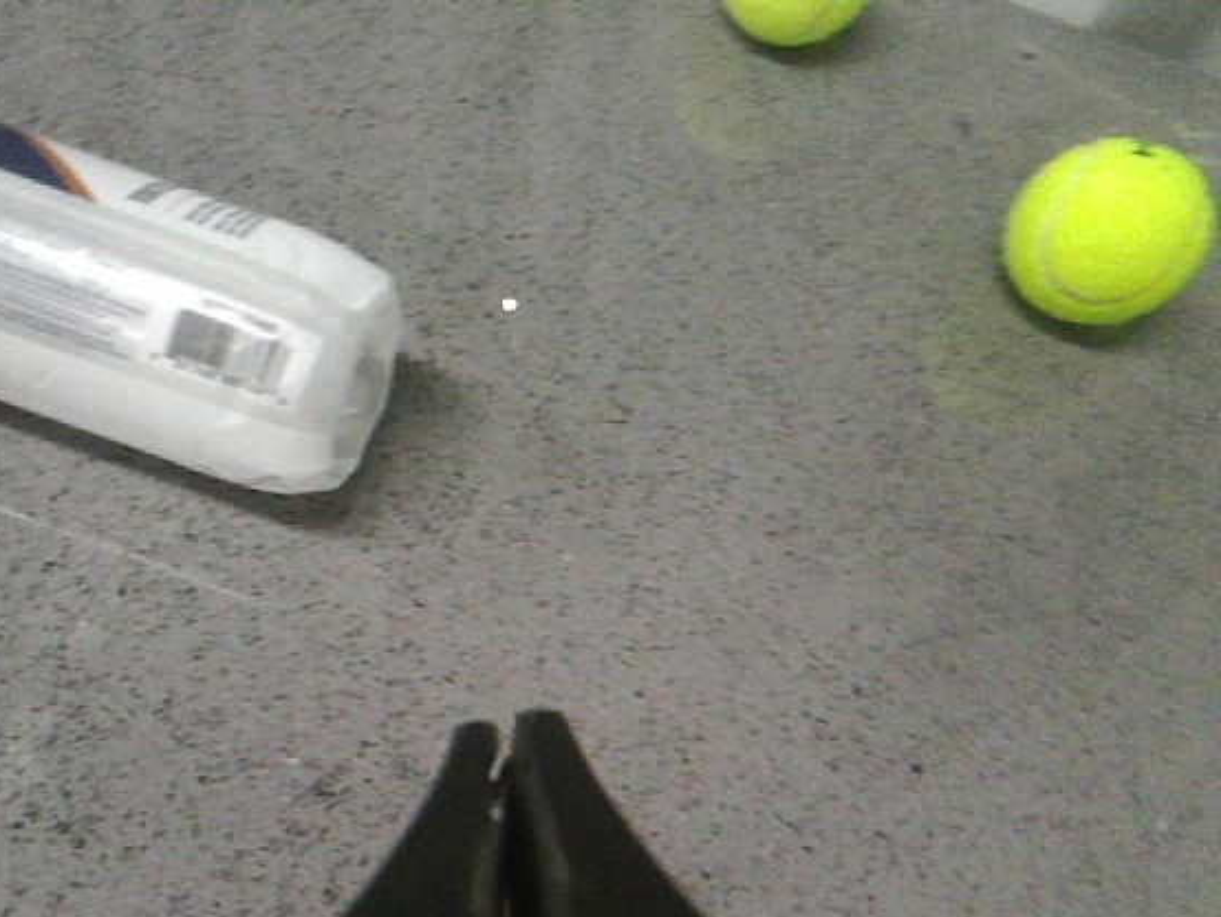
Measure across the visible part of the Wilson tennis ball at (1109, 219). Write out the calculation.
Actual span ≈ 6.5 cm
Opposite edges: (1109, 139), (1109, 322)
Apparent span = 322 − 139 = 183 px
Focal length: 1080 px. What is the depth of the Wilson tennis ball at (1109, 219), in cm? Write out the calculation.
Distance from the camera = focal length × actual span / apparent span = 1080 × 6.5 / 183 = 38.4 cm
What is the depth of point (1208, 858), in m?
0.316
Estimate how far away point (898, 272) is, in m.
0.426
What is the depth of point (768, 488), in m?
0.362
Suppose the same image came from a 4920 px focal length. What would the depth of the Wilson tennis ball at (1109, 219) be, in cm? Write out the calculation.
Distance from the camera = focal length × actual span / apparent span = 4920 × 6.5 / 183 = 174.8 cm
